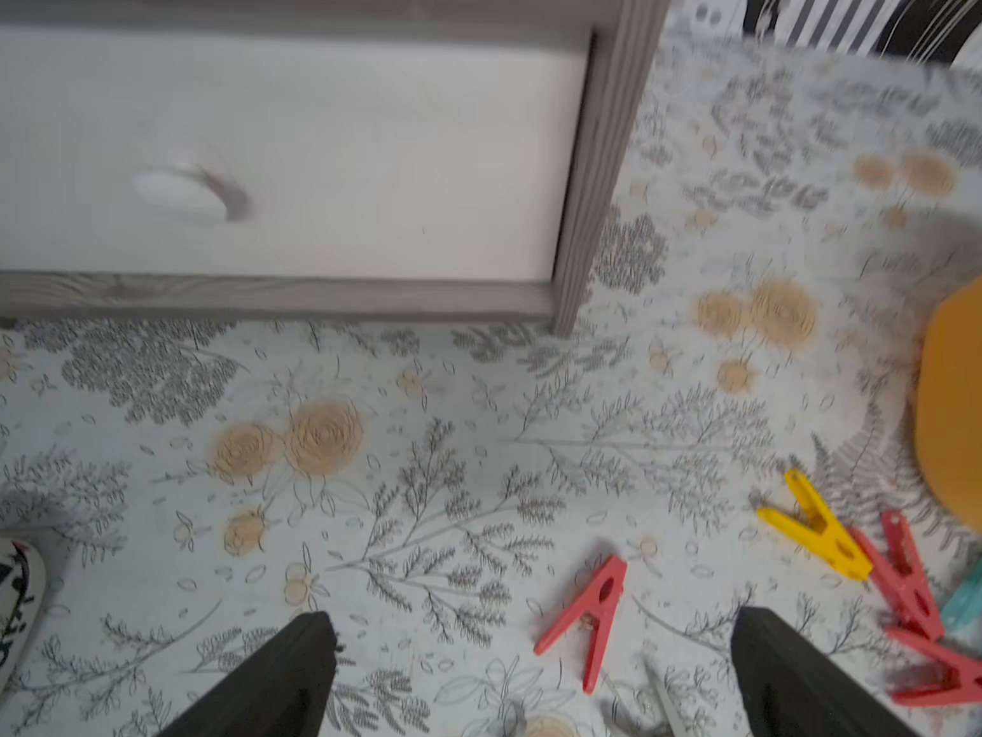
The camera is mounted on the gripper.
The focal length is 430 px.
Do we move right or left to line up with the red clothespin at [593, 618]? right
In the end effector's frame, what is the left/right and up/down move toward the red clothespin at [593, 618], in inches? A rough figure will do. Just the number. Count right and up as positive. (1, -4)
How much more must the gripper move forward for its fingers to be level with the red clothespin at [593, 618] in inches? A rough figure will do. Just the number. 3
